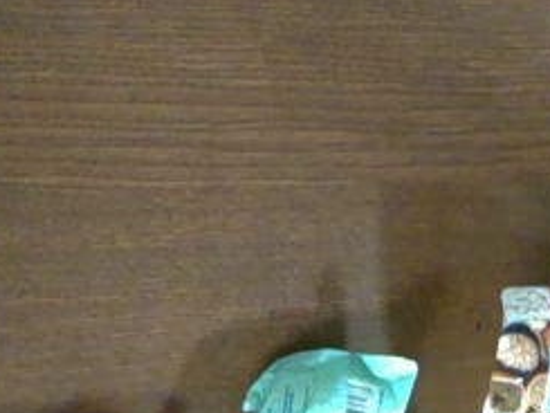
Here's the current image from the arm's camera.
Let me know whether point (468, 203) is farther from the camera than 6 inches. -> Yes.
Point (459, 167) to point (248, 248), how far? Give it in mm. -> 103 millimetres.
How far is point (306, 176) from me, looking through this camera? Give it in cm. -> 31.9 centimetres.
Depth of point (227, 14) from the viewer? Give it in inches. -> 12.2 inches.
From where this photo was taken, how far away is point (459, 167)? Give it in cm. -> 32.9 centimetres.
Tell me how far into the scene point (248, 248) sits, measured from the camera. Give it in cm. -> 31.7 centimetres.
